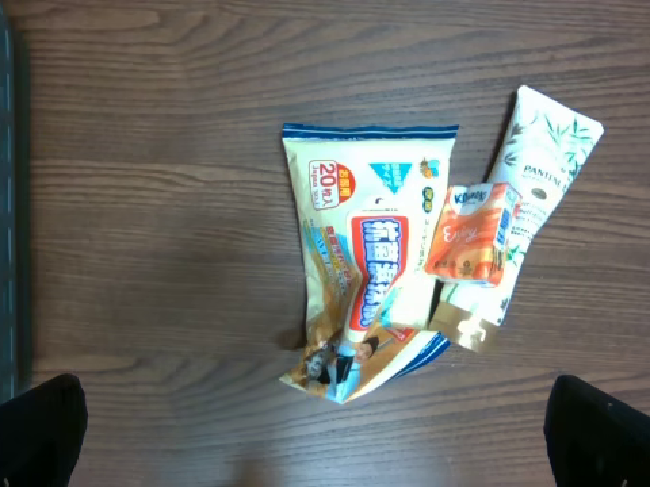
width of the orange packet at (466, 257)? (Unit: inches)
=> 2 inches
The length of the orange packet at (466, 257) is what? (Unit: inches)
=> 3 inches
Using depth, how far is the orange packet at (466, 257) from the snack pouch at (370, 169)? (Unit: inches)
=> 4 inches
Depth estimate for the white Pantene tube at (551, 137), please. (Unit: inches)
=> 13 inches
